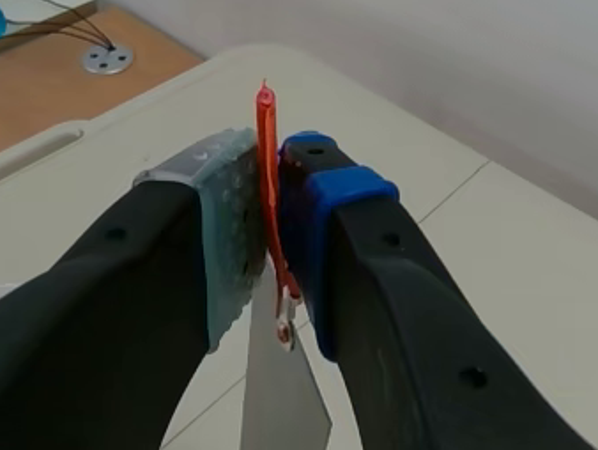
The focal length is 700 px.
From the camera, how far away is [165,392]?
0.323ft

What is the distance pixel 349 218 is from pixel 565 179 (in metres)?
0.68

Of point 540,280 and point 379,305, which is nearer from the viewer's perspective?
point 379,305

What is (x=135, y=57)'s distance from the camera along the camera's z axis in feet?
3.42

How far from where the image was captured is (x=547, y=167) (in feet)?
2.38

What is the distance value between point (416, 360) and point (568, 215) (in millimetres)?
520

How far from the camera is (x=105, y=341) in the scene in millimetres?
81

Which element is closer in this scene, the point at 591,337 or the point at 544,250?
the point at 591,337

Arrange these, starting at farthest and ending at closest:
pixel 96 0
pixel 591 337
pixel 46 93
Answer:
1. pixel 96 0
2. pixel 46 93
3. pixel 591 337

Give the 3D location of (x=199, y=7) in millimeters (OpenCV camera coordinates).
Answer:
(-145, -314, 983)

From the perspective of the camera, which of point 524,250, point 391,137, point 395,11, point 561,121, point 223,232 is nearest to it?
point 223,232

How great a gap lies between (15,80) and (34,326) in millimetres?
1021

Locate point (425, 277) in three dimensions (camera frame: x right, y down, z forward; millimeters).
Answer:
(15, 6, 81)

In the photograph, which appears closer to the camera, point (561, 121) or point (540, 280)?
point (540, 280)

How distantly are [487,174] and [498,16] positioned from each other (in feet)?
0.61

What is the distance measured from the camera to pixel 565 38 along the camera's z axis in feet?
2.04

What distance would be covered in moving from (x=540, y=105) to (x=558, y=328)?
289 millimetres

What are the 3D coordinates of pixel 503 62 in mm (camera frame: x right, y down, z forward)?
(209, -165, 684)

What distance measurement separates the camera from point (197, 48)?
1045mm

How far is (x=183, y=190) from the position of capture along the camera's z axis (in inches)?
3.96

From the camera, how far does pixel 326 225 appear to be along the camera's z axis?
0.10 meters

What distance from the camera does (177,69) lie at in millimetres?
1028

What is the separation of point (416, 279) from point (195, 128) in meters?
0.54
